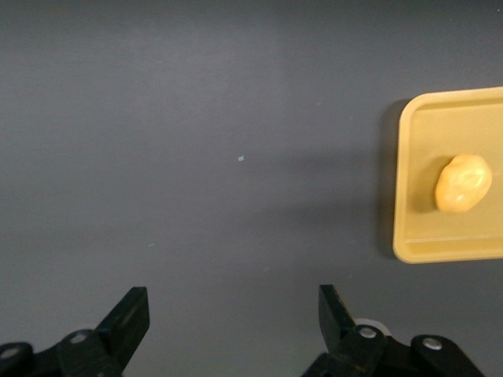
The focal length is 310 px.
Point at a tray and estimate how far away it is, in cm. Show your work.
Location: (409, 181)
Endpoints: (447, 92), (447, 260)
Size in the image = 260 - 92 = 168 px
True size: about 26.4 cm
Depth = focal length * true size / size in the image = 310 * 26.4 / 168 = 48.7 cm
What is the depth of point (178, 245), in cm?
52.4
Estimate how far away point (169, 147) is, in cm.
47.6
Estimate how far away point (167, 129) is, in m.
0.469
